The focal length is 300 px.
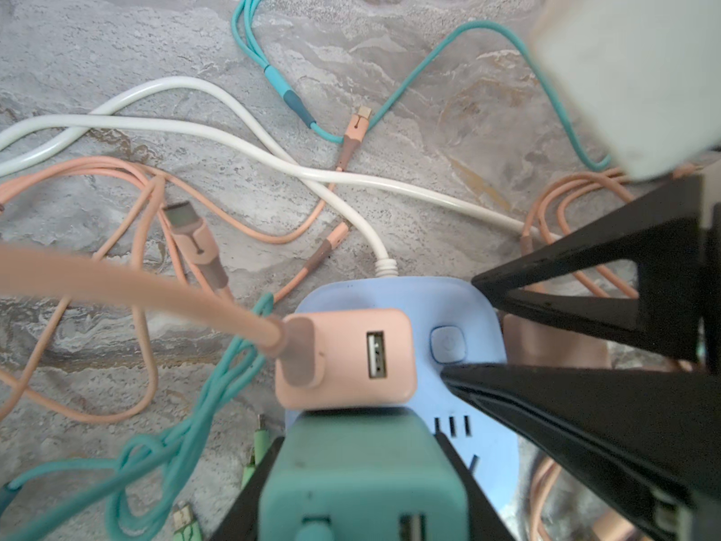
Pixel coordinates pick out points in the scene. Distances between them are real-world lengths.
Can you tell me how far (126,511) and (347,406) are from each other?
13.8cm

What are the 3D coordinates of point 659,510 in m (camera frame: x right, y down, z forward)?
(0.079, 0.059, 0.079)

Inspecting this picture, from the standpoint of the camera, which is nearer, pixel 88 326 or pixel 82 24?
pixel 88 326

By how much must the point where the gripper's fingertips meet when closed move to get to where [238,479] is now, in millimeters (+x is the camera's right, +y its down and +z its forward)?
(-59, 43, 53)

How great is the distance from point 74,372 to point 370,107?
21.5cm

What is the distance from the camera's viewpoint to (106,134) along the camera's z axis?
187 millimetres

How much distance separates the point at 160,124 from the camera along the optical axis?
185 millimetres

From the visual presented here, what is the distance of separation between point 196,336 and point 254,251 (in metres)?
0.05

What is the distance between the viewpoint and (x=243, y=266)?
170 millimetres

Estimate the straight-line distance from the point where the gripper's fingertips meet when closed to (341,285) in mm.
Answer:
66

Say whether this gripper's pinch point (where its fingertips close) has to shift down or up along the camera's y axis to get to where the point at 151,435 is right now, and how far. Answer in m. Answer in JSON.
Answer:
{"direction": "down", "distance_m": 0.024}

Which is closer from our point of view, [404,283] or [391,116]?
[404,283]

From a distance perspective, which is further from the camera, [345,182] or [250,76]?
[250,76]

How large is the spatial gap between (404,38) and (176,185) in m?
0.17

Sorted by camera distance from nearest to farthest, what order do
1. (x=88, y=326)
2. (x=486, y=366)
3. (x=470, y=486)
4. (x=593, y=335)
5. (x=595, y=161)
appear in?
(x=470, y=486) < (x=486, y=366) < (x=593, y=335) < (x=88, y=326) < (x=595, y=161)

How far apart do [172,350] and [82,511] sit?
0.253ft

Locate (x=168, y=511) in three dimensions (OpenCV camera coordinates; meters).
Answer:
(-0.089, 0.105, 0.138)

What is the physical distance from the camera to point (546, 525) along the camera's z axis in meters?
0.15

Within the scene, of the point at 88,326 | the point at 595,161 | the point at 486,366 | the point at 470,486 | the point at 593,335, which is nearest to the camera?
the point at 470,486

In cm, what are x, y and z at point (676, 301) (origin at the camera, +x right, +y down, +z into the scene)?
(10.5, 1.0, 10.1)

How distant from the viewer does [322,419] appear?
0.276 feet

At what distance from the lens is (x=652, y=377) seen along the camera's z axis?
67 mm

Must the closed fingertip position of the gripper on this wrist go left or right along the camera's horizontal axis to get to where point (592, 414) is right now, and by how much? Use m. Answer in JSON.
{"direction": "right", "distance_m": 0.056}

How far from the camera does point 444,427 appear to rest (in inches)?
4.90

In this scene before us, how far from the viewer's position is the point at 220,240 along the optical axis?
17.3cm

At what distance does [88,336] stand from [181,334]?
48 mm

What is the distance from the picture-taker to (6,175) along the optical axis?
17.6 centimetres
